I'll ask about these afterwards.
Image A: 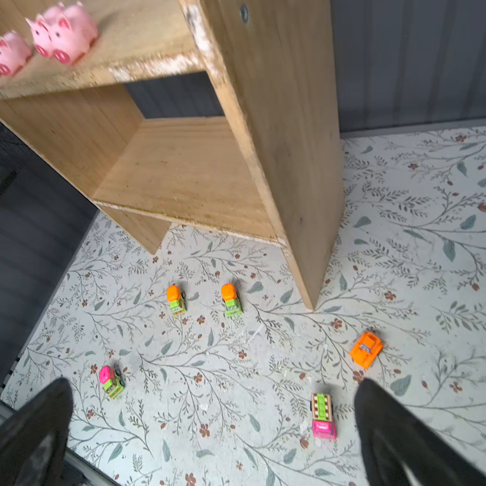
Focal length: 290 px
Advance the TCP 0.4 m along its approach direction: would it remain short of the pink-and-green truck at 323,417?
No
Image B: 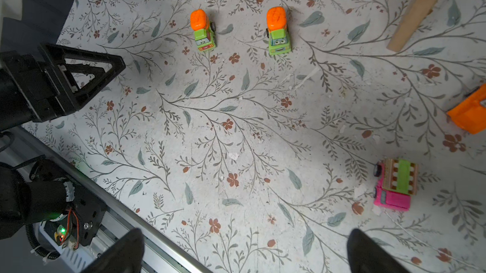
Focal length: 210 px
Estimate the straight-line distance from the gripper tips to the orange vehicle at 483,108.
About 0.25 m
